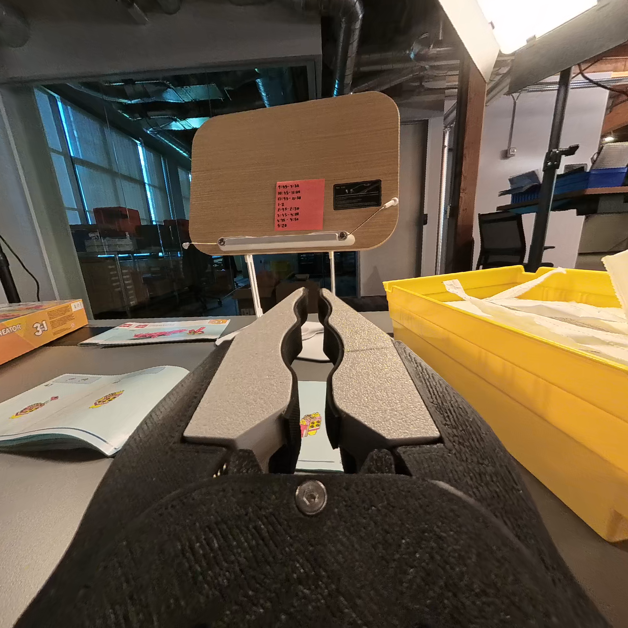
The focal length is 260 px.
camera-to-orange box at <37, 329> distance (centimeters): 45.8
the wooden book stand at <295, 170> vs the point at <451, 316> farther: wooden book stand at <295, 170>
closer to camera (the point at <171, 113> vs the yellow bin at <509, 374>): yellow bin at <509, 374>
the point at <357, 178> depth from viewpoint (centimeters): 39.3
